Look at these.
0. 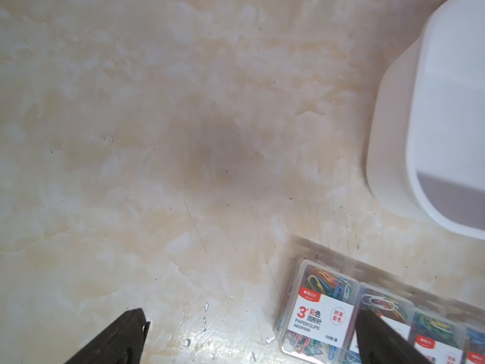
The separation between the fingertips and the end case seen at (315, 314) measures 10.3 centimetres.
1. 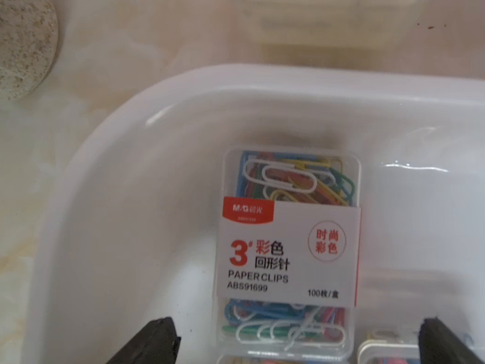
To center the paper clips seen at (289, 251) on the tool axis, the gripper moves 0.0 centimetres right and 1.6 centimetres up.
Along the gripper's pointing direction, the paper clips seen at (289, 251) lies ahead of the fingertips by 1.9 centimetres.
